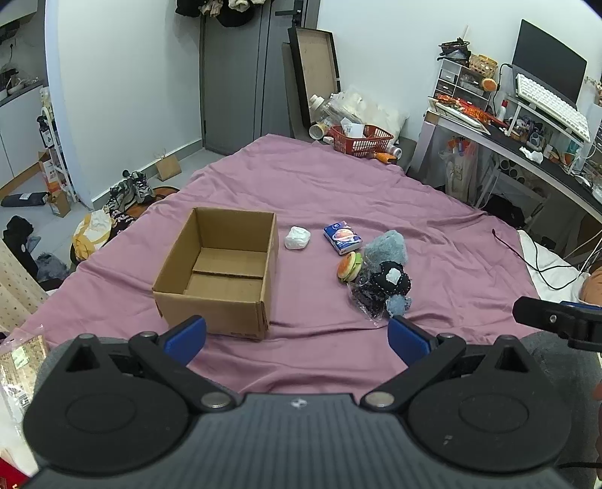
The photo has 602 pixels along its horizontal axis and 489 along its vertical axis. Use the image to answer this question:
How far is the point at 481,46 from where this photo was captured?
69.6 cm

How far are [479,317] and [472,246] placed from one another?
22.0cm

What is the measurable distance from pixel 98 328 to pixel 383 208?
65.4 centimetres

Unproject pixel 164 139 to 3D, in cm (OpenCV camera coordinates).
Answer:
(-81.7, -67.6, 147.5)

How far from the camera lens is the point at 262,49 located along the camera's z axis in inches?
46.85

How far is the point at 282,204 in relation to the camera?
0.635 meters

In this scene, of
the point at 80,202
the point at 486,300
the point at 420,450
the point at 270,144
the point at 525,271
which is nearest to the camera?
the point at 420,450

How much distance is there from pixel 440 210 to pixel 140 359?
760 mm

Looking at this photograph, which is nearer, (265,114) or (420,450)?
(420,450)

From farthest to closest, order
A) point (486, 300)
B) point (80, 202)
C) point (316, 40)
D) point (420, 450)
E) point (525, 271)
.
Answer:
point (80, 202)
point (316, 40)
point (525, 271)
point (486, 300)
point (420, 450)

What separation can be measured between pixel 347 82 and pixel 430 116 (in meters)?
0.627

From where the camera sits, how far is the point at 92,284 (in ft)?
1.399

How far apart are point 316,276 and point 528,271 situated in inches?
22.82

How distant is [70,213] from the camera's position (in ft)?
3.894

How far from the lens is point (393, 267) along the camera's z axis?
0.432 meters

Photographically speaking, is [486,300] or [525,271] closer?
[486,300]

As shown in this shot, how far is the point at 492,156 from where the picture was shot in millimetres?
921

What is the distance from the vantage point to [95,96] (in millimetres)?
931

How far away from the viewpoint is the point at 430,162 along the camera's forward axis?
115.4 centimetres

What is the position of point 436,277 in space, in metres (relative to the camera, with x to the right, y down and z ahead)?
(0.273, 0.052, 0.506)

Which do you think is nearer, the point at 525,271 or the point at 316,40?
the point at 525,271

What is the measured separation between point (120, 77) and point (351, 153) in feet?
3.973

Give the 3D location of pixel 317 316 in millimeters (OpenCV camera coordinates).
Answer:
(31, 103, 433)
